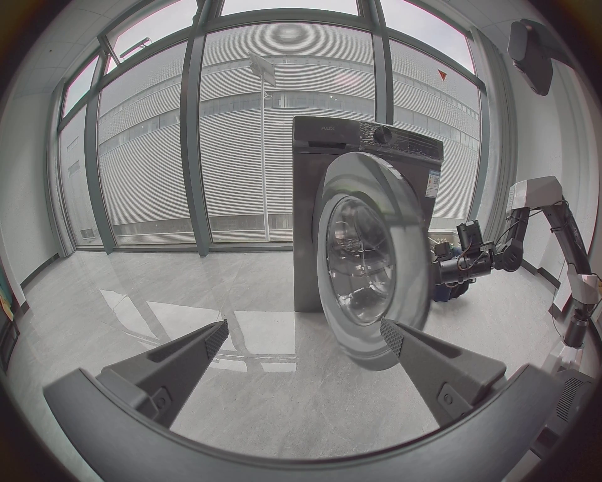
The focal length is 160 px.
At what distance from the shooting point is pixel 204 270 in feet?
3.603

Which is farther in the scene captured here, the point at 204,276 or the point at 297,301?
the point at 204,276

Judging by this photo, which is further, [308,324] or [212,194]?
[212,194]

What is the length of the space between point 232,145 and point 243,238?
78.4 centimetres

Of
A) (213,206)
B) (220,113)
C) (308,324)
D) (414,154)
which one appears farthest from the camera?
(213,206)

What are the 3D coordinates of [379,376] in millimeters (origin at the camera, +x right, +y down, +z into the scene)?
(299, 514, 470)

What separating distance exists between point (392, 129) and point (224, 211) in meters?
1.292

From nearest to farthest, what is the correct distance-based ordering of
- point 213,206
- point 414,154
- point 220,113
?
point 414,154
point 220,113
point 213,206

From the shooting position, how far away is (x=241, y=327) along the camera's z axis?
69.5 cm

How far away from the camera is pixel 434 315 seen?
69.3cm

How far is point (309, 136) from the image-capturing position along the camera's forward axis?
45.0 centimetres

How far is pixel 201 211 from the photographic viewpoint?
1216mm

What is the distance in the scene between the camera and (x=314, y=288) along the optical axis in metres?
0.704

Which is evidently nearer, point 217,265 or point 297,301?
point 297,301

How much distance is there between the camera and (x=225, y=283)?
0.990 metres

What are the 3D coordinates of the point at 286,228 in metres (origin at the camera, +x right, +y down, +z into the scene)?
(-0.120, -0.106, 1.393)

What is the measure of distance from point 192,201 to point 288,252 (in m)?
0.879

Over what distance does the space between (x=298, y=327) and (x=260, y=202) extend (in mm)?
973

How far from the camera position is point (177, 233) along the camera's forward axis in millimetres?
1339

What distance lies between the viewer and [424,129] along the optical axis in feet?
3.469

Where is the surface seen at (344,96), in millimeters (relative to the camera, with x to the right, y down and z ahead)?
(331, -1086, 954)

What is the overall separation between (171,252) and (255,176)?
1.105 m

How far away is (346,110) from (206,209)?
1391 millimetres
